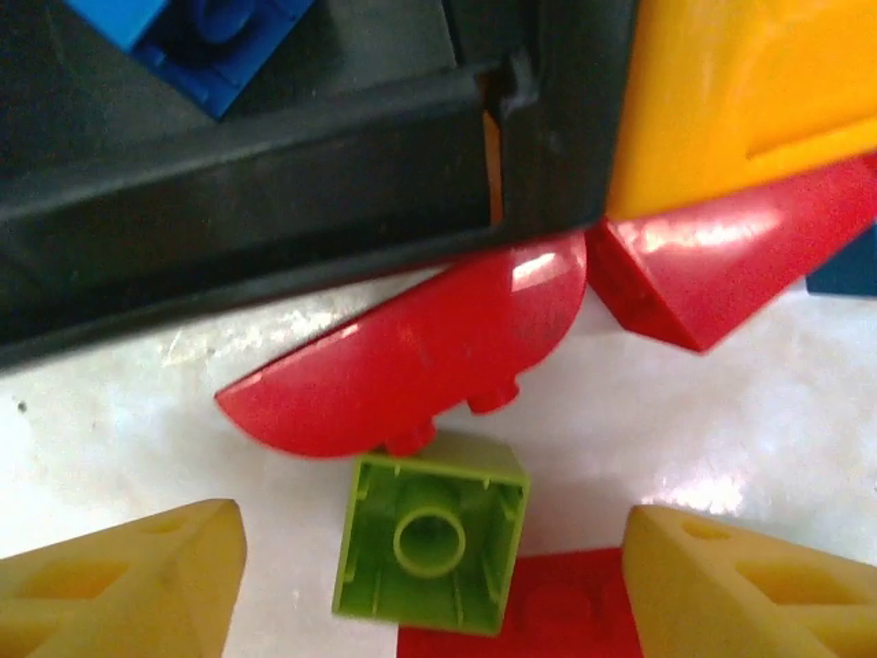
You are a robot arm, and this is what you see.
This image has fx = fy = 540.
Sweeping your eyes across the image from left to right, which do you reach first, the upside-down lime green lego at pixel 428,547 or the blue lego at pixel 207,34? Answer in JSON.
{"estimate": "the blue lego"}

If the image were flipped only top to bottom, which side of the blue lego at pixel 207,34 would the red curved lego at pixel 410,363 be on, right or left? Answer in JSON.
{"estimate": "right"}

